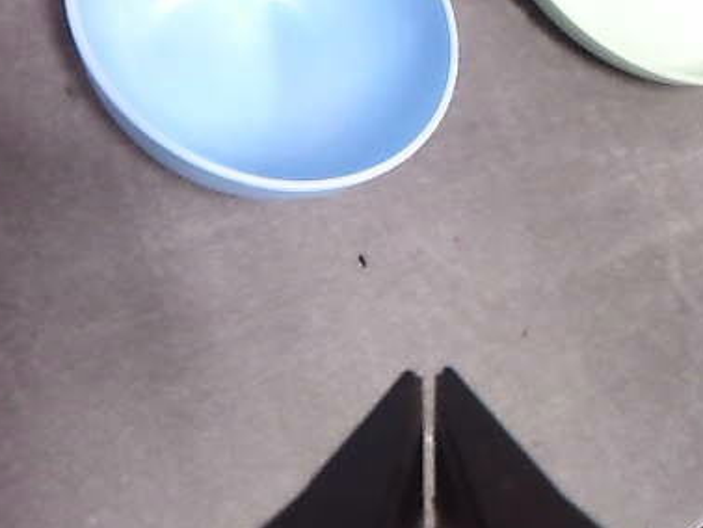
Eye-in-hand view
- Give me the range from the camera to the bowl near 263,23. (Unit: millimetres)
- It's 339 millimetres away.
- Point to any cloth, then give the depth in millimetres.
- I can't see the cloth here.
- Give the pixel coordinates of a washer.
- I don't see any washer in this image.
